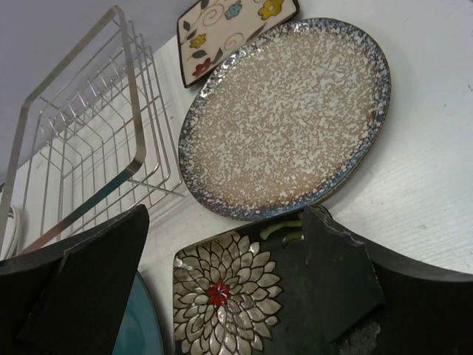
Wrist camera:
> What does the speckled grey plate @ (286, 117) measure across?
10.5 inches
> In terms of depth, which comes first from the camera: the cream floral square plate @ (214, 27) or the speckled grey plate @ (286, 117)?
the speckled grey plate
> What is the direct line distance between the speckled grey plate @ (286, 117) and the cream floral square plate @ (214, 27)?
10.7 inches
